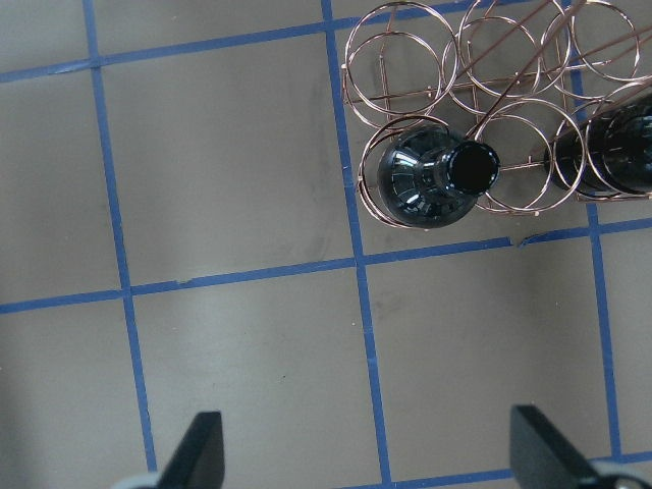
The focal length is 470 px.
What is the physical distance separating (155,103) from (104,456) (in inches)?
14.82

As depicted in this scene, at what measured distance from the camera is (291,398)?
1.609 feet

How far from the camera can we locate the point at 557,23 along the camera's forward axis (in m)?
0.463

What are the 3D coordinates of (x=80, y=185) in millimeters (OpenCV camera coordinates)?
(-260, -58, 487)

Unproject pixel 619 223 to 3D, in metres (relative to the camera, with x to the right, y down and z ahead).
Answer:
(0.289, -0.018, 0.471)

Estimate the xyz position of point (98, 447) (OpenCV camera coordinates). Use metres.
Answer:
(-0.249, 0.220, 0.499)

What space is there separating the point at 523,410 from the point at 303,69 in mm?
411

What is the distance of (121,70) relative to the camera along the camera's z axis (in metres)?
0.480

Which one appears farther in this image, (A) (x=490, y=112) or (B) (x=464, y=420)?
(B) (x=464, y=420)

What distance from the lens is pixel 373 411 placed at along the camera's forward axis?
1.601ft

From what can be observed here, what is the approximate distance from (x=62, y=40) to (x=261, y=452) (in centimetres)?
47.4

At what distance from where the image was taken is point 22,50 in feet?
1.582

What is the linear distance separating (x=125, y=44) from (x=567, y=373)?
56.2 cm

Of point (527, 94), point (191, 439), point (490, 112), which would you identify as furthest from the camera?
point (527, 94)

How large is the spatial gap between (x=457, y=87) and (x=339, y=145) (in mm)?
131

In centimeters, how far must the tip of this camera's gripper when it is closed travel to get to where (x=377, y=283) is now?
32.5

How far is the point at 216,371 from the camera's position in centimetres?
49.2

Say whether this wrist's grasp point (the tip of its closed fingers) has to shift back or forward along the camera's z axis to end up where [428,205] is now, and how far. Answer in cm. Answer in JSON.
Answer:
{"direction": "forward", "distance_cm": 14.8}

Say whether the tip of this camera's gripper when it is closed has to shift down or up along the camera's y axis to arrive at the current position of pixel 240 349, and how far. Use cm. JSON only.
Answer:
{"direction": "down", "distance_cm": 5.3}

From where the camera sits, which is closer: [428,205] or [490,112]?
[428,205]

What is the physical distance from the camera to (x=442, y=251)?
47.8 cm

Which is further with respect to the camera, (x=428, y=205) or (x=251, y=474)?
(x=251, y=474)

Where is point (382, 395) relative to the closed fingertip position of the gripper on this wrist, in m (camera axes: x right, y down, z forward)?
(0.041, 0.100, 0.327)

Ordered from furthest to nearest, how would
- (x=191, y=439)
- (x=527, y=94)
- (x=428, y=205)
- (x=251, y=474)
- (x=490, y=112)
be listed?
1. (x=251, y=474)
2. (x=527, y=94)
3. (x=490, y=112)
4. (x=428, y=205)
5. (x=191, y=439)

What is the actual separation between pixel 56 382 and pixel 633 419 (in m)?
0.602

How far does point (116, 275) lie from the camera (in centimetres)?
49.0

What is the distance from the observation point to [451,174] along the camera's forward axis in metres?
0.224
